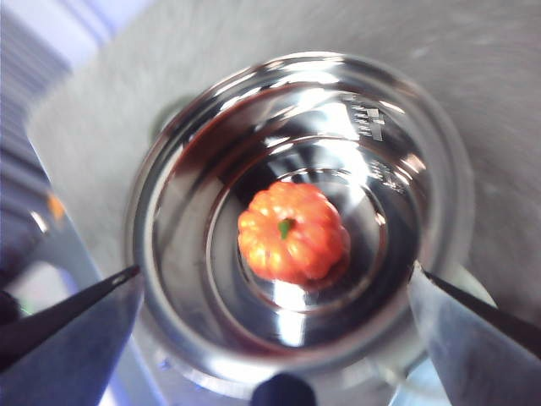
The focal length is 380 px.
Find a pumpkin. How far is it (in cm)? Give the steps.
Location: (293, 233)
Edge pixels: (238, 228), (348, 238)
Apparent size = sqrt((348 - 238)^2 + (238 - 228)^2) = 110 px
Real size: about 8.4 cm
Depth = focal length * real size / apparent size = 380 * 8.4 / 110 = 29.0 cm
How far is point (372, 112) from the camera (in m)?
0.28
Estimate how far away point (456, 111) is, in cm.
37.8
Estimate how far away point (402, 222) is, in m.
0.30
